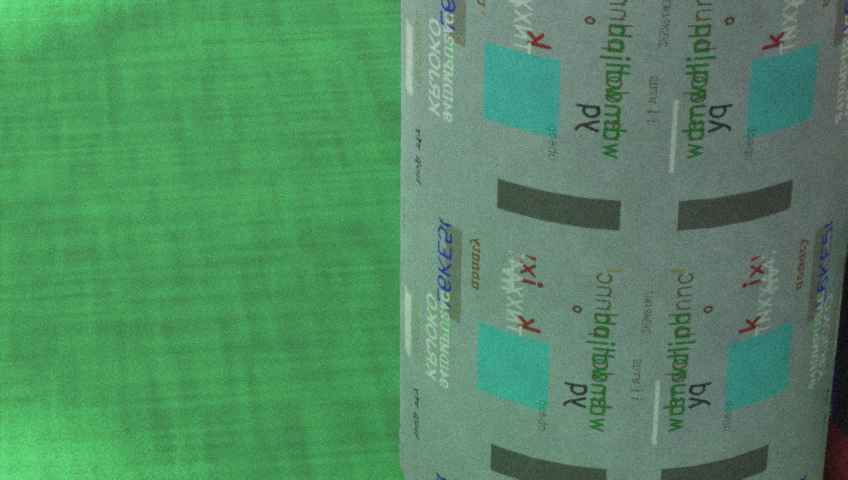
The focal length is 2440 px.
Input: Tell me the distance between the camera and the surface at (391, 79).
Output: 65.1 cm
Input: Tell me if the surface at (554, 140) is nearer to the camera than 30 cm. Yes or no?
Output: No
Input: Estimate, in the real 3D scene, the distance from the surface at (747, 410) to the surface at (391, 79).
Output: 23.6 cm
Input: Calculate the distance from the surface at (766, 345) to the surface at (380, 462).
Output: 9.6 cm
